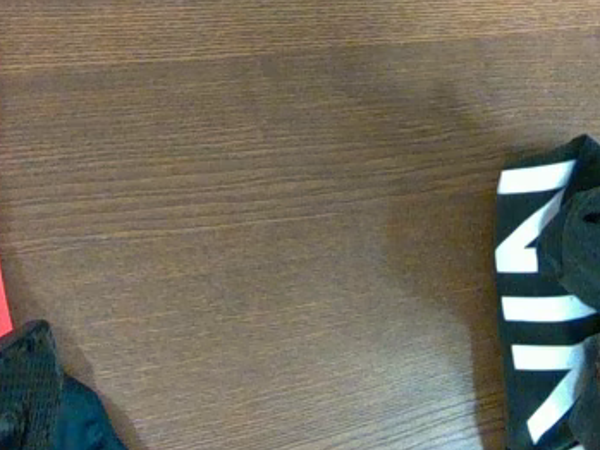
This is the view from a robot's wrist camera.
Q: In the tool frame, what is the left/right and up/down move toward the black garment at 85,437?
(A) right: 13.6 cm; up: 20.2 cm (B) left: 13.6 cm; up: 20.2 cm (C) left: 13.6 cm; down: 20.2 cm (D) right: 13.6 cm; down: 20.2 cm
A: C
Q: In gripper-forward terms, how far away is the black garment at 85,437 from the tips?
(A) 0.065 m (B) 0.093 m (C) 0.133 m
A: C
